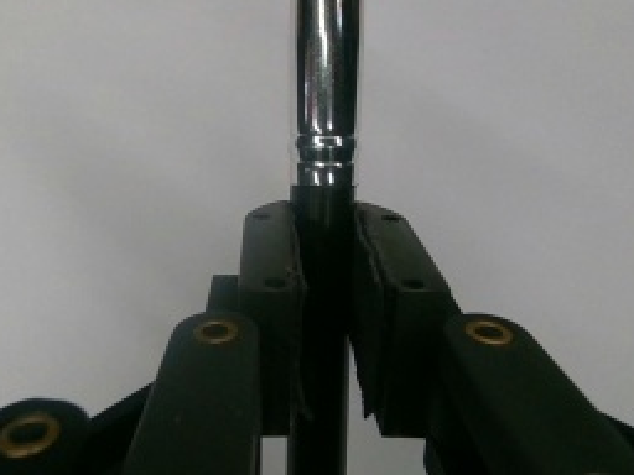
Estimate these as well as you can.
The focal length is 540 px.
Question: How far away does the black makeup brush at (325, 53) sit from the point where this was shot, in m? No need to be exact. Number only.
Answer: 0.08

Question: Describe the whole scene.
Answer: A black two-jaw gripper with brass-coloured rings at its joints reaches in from the bottom of the photo. Between its jaws is a slim upright object with a black lower part and a shiny silver upper part, which looks like a brush handle. The background is plain and pale grey.

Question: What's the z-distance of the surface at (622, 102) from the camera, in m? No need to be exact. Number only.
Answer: 0.22

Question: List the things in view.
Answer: Black gripper jaws, a black and silver rod-like object, a plain pale surface

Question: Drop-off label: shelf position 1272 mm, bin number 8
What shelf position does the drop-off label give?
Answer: The label gives a shelf position of 1272 mm.

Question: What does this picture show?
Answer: It shows a black gripper with its jaws on either side of a slim black and silver object, against a plain pale grey background.

